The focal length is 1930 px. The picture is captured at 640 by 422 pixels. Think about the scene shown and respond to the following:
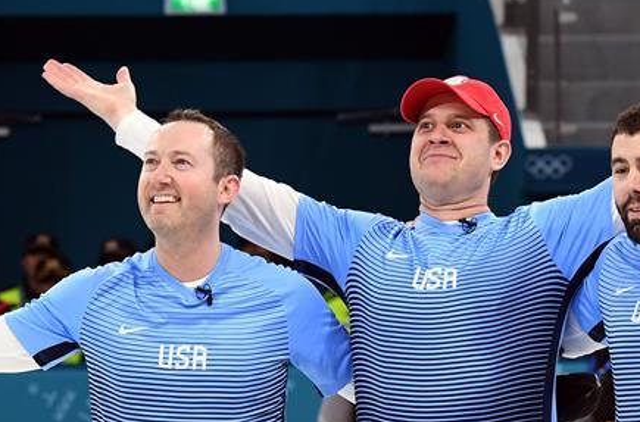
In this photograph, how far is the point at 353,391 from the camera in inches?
212

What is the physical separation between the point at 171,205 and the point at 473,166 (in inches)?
34.9

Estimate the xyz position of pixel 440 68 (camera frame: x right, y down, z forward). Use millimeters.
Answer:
(958, -1133, 15321)

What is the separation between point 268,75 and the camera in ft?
50.5

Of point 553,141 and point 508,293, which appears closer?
point 508,293

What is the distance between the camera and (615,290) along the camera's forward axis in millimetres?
5161

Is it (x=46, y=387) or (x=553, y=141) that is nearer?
(x=46, y=387)

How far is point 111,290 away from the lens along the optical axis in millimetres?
5259

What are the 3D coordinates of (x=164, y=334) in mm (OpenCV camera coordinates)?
(-411, 326, 5087)

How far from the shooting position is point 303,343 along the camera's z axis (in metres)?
5.21

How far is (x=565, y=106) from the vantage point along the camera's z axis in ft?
41.9

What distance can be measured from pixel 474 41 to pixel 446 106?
337 inches

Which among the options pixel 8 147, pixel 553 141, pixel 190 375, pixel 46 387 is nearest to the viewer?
pixel 190 375

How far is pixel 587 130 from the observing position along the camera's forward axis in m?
12.3

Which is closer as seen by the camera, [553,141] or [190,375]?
[190,375]

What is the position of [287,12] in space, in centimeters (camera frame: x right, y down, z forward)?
(-24, -149, 1455)

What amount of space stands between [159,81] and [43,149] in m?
1.15

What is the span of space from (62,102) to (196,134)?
10.6m

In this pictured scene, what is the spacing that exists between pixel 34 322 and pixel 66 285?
0.45ft

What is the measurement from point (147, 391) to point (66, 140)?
426 inches

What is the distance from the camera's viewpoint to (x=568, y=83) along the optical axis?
514 inches

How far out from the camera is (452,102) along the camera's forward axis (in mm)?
5445

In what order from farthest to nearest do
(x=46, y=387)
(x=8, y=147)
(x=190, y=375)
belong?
1. (x=8, y=147)
2. (x=46, y=387)
3. (x=190, y=375)
